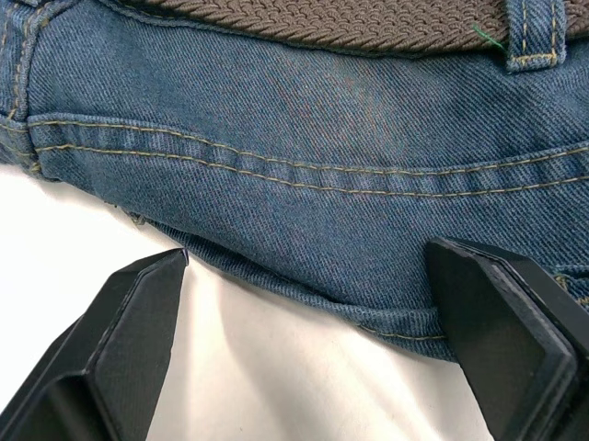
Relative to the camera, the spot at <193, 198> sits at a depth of ninety-five millimetres.
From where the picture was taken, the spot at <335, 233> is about ninety-eight millimetres away.
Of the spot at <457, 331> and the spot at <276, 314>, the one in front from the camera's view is the spot at <457, 331>.
